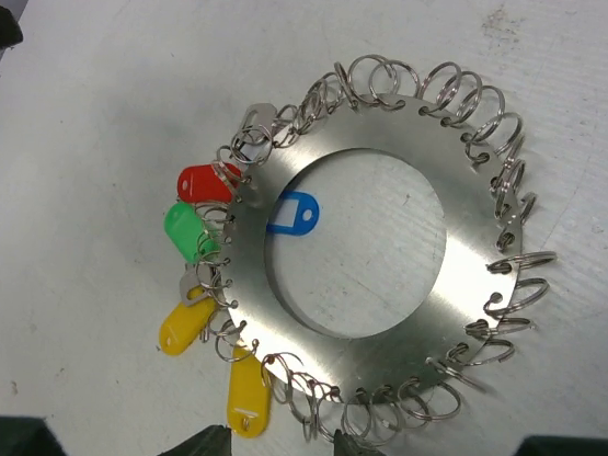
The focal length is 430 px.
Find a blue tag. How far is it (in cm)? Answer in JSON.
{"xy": [307, 211], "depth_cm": 20.4}
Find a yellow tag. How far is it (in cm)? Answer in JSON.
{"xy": [248, 397], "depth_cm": 20.0}
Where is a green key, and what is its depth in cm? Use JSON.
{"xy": [182, 221], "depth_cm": 23.9}
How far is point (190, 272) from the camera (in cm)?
23.6
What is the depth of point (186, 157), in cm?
26.3
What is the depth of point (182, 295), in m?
0.239
